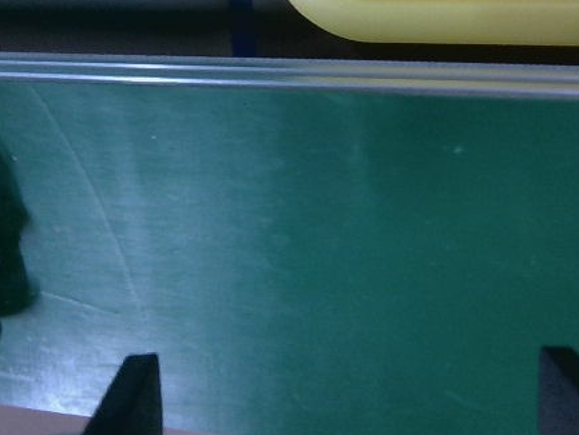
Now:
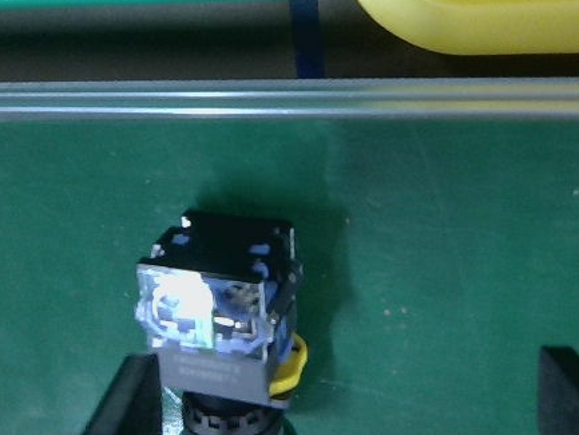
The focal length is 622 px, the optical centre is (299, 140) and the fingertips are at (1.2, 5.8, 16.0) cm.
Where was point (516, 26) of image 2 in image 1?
[410, 20]
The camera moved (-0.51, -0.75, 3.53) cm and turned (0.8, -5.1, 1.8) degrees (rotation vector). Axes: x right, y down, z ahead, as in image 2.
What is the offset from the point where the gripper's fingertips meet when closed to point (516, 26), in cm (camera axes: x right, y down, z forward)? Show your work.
Match in image 1: (410, 20)
Lens distortion: small
With the camera's turn undone = (410, 20) rotated by (-0.8, 5.1, -1.8) degrees = (464, 22)
Disparity in x = 464 - 516 = -52 px
Pixels from centre = 464 - 299 = 165 px
Depth = (focal length * move right - pixels from centre * move ahead) / disparity = (622 * (-0.51) - 165 * 3.53) / (-52) = (-317.22 - 582.45) / (-52) = -899.67 / (-52) = 17.3 cm
Right of the camera = (x - centre x) * depth / focal length = (516 - 299) * 17.3 / 622 = 6.0 cm
Down from the camera = (y - centre y) * depth / focal length = (26 - 140) * 17.3 / 622 = -3.2 cm
Offset = (right, down, depth) - fingertips = (6.0, -3.2, 17.3) - (1.2, 5.8, 16.0) = (4.8, -9.0, 1.3) cm
Would the fingertips close on that exact spot? no
